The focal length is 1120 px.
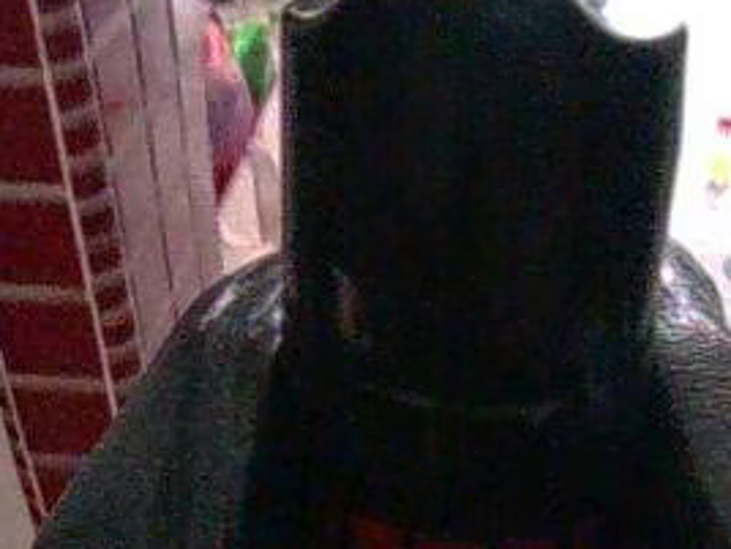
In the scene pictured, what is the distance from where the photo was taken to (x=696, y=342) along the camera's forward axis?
71 millimetres

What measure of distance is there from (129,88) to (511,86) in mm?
421

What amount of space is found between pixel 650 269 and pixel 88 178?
388 mm

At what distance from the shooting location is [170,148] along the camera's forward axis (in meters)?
0.525

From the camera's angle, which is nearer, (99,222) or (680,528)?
(680,528)

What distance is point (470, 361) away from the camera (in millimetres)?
63

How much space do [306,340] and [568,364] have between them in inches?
0.63

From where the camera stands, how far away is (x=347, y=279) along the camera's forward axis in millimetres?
65

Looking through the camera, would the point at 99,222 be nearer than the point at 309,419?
No

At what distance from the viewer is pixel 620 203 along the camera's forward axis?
0.061m

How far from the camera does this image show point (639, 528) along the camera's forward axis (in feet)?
0.224

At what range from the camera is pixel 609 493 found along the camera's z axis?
2.72 inches

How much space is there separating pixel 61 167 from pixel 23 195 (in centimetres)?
2.3

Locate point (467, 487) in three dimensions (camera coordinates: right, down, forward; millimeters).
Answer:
(6, 13, 67)

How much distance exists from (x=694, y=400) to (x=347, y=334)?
2.1cm

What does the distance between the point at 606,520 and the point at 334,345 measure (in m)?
0.020

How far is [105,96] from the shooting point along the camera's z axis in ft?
1.406

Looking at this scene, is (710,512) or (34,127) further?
(34,127)

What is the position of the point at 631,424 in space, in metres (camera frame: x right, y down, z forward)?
(0.016, 0.009, 0.068)

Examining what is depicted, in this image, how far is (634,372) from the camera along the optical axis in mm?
67

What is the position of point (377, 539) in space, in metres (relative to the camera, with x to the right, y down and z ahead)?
(0.001, 0.017, 0.071)
